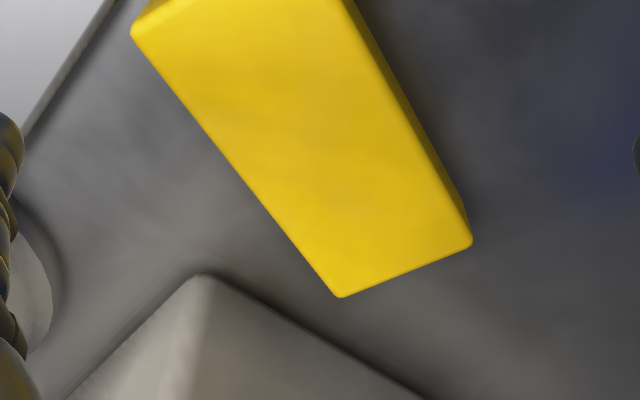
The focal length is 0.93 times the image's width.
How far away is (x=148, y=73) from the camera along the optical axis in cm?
21.4

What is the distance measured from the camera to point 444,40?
8.12 inches

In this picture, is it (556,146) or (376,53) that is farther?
(556,146)

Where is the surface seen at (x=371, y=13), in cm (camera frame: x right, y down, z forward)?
(1.7, -6.3, 20.1)

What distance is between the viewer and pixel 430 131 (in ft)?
0.747

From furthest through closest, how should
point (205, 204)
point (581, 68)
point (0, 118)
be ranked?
point (205, 204)
point (581, 68)
point (0, 118)

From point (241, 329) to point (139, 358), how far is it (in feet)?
0.148

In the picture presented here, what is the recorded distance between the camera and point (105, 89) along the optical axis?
0.716 feet

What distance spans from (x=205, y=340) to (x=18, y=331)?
149 mm

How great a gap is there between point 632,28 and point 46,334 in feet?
0.944

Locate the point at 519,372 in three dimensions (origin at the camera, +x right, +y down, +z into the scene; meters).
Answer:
(0.104, 0.090, 0.312)

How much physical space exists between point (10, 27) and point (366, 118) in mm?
118

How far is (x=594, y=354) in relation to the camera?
303 millimetres

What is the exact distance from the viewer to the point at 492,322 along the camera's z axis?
0.290 m

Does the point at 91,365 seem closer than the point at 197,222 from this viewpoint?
No

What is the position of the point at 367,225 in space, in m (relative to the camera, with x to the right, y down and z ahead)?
(0.017, 0.009, 0.216)

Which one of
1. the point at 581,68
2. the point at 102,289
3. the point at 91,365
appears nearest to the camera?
the point at 581,68

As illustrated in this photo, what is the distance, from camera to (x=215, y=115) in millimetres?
190

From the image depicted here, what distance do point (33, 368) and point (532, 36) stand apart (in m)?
0.286

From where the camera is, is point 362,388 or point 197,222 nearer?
point 197,222

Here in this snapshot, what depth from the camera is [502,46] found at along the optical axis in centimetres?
20.7

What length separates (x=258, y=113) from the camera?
19.0cm

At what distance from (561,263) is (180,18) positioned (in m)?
0.193
